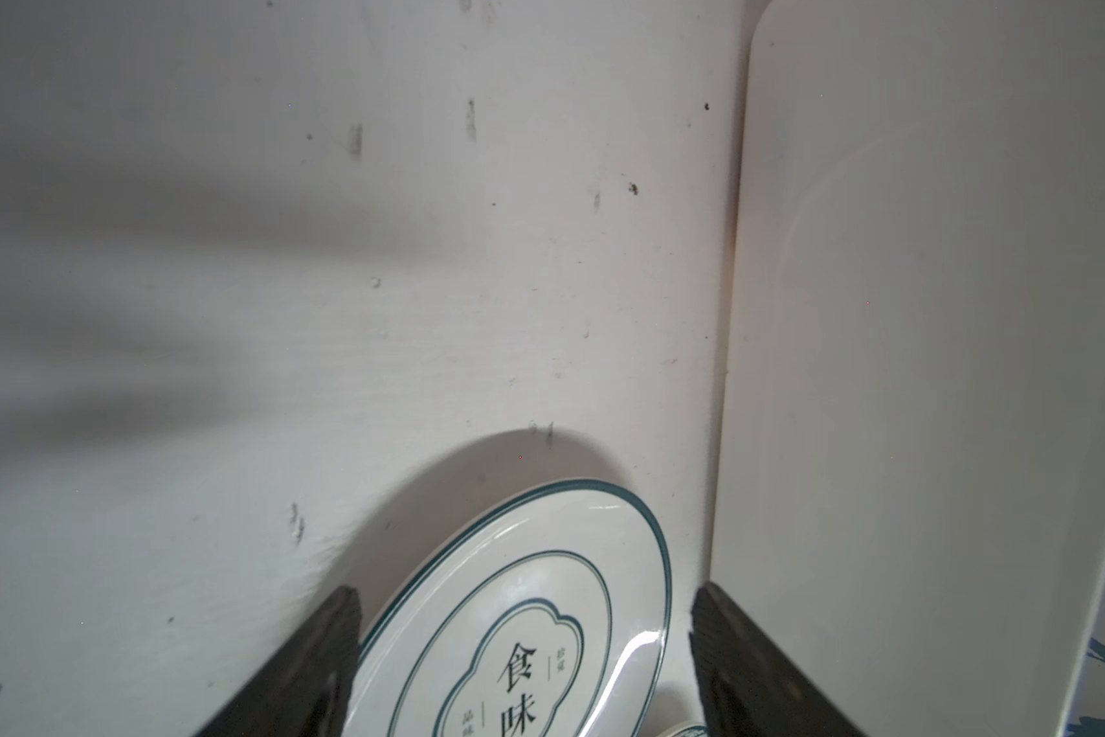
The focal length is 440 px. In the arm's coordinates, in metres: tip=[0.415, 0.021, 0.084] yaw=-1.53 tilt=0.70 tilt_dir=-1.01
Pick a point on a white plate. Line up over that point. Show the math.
White plate: pixel (512, 653)
Spot straight below the gripper: (398, 490)
Offset right in the image: about 0.049 m
Offset up in the image: about -0.087 m
Image right, in the arm's axes = (cos(yaw), sin(yaw)) = (cos(-1.53), sin(-1.53)) = (0.041, -0.999)
Image up, in the arm's axes = (-sin(yaw), cos(yaw)) = (0.999, 0.041)
Move = offset right * image right + offset up * image up = 0.049 * (0.041, -0.999) + (-0.087) * (0.999, 0.041) = (-0.085, -0.053) m
New position = tip + move = (0.415, 0.021) + (-0.085, -0.053) = (0.330, -0.032) m
Length of the move = sqrt((-0.085)^2 + (-0.053)^2) = 0.100 m
Lined up to begin with (within 0.02 m)? 0.100 >= 0.02, so no
